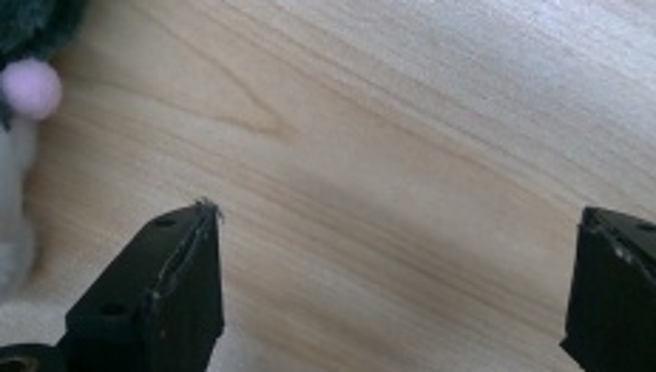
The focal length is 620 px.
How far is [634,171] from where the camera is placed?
0.13 metres

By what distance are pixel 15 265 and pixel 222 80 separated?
52 millimetres

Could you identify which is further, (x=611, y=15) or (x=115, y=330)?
(x=611, y=15)

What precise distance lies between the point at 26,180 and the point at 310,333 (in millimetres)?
66

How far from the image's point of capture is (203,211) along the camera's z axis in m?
0.10

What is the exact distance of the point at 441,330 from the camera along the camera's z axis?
0.425 feet

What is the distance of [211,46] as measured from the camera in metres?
0.13

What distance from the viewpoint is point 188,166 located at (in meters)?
0.13

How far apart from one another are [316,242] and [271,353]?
0.03m

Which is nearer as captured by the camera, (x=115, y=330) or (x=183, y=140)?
(x=115, y=330)

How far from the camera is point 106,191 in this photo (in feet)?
0.42

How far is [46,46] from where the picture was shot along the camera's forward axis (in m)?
0.11

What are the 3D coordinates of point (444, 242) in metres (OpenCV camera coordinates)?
(0.025, 0.012, 0.129)

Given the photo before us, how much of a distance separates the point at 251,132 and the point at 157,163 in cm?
2.0

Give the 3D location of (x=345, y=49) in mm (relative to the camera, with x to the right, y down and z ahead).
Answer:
(4, -28, 128)

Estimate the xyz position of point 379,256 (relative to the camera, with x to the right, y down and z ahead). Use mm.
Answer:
(11, 15, 129)

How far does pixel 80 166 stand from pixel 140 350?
0.07 m

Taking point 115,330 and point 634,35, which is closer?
point 115,330

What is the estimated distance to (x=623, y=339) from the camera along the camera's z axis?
0.08 metres

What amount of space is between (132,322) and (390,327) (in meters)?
0.07

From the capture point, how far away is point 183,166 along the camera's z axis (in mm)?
128
